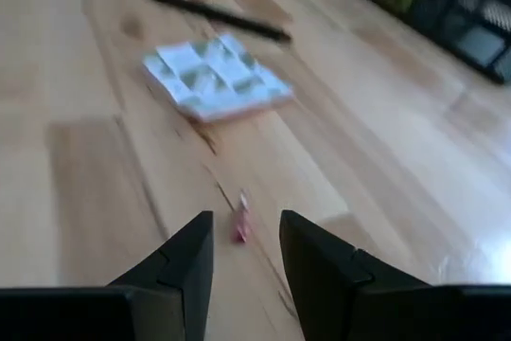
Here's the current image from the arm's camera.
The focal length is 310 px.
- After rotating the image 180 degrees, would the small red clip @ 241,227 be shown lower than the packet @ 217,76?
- No
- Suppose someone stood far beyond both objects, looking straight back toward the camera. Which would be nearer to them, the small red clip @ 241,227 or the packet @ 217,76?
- The packet
